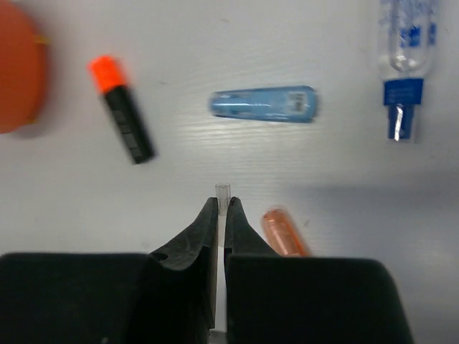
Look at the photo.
For the blue marker at (264, 104), the width is 25 mm.
The image puts the peach eraser at (283, 233) at a depth of 226 mm.
Between the blue marker at (264, 104) and the orange-capped highlighter at (122, 118), the one that comes first in depth is the blue marker.
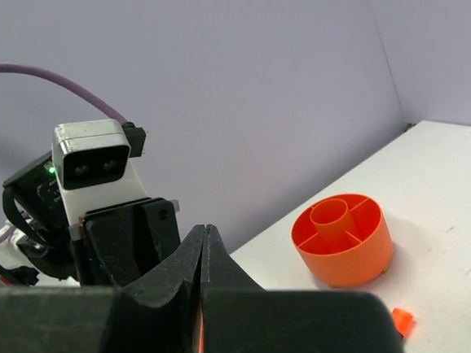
For the round orange tub at (349, 260), the width is 139 mm.
The image puts the round orange tub at (349, 260) at a depth of 472 mm.
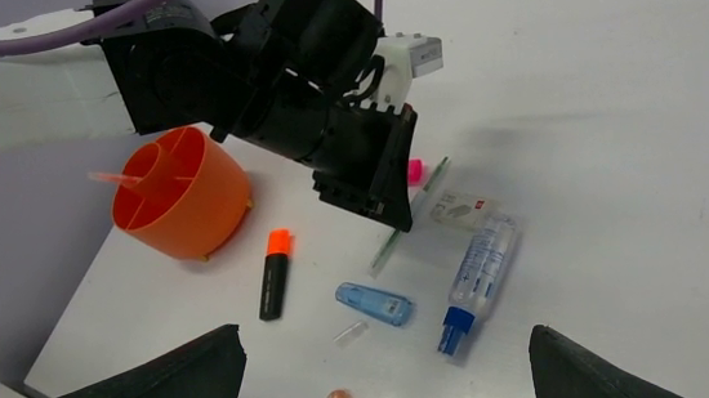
For the orange tub at (186, 195), the width is 148 mm.
The image puts the orange tub at (186, 195) at a depth of 544 mm.
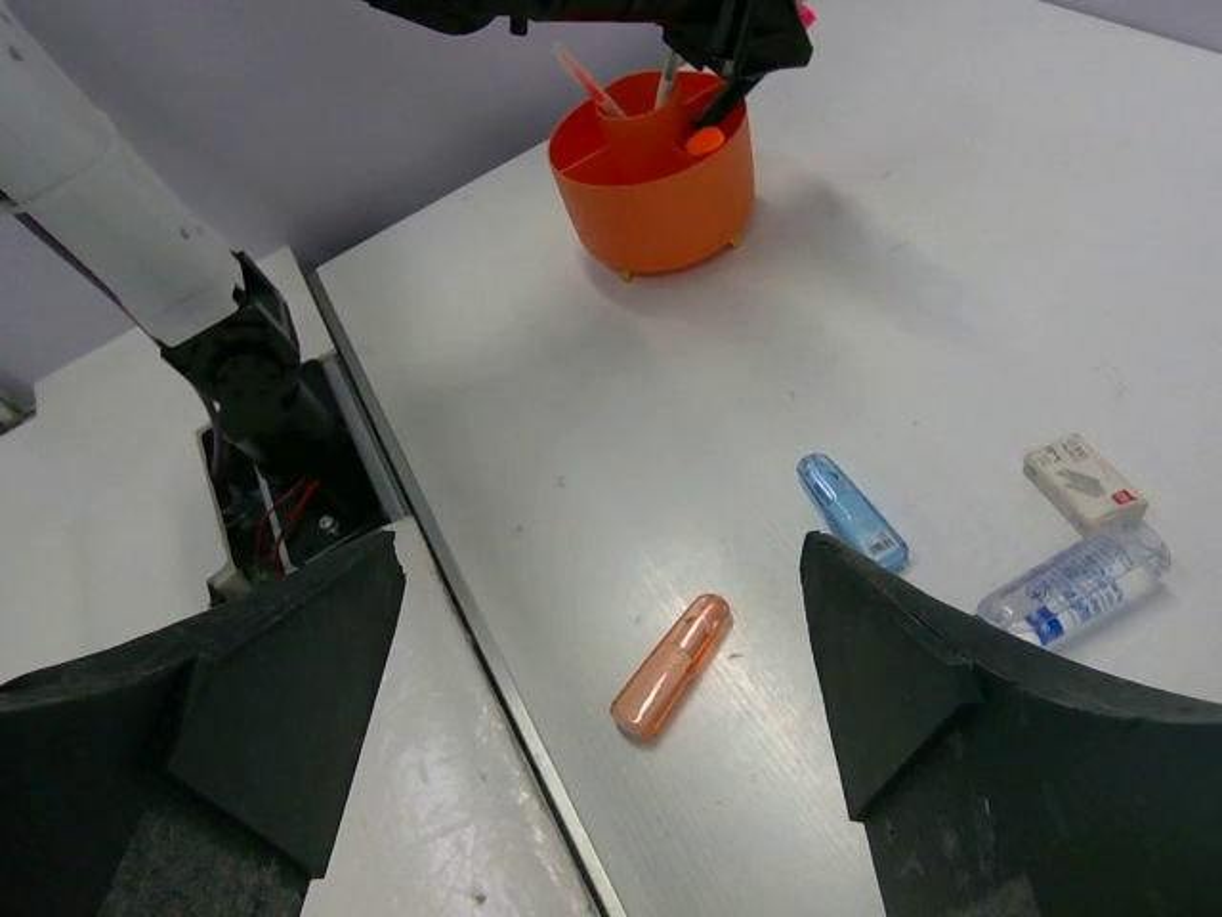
For the peach eraser at (673, 665), the width is 26 mm.
The image puts the peach eraser at (673, 665) at a depth of 384 mm.
